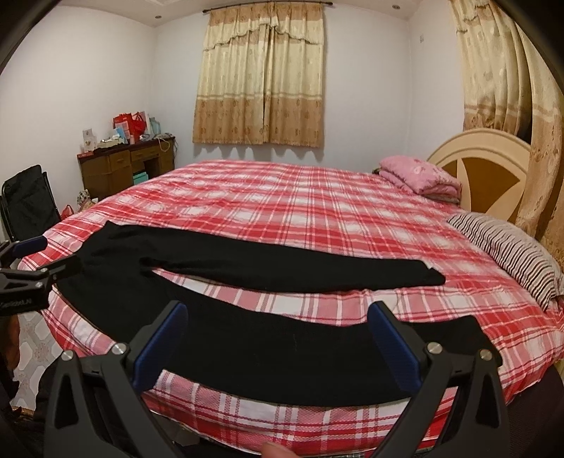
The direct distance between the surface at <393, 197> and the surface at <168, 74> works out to 3.11 m.
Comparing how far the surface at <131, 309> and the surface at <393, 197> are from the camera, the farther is the surface at <393, 197>.
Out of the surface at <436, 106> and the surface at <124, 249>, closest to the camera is the surface at <124, 249>.
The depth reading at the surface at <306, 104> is 2.03 m.
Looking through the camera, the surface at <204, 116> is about 2.23 m away.
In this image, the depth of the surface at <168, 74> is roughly 2.03 m.
